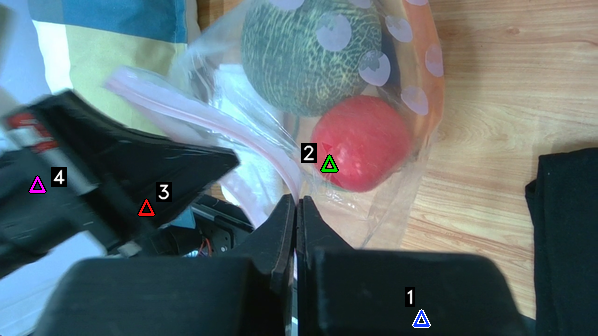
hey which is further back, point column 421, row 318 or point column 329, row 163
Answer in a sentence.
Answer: Checking point column 421, row 318 against point column 329, row 163, the farther from the camera turns out to be point column 329, row 163.
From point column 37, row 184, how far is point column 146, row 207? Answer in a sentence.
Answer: Point column 146, row 207 lies at a distance from point column 37, row 184 of about 0.06 m.
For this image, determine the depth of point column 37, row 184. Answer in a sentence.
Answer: The z-distance from the camera to point column 37, row 184 is 0.15 m.
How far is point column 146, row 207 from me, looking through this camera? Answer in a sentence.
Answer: In this image, the depth of point column 146, row 207 is roughly 0.20 m.
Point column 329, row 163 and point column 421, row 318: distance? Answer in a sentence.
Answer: Taking depth into account, point column 329, row 163 and point column 421, row 318 are 0.18 m apart.
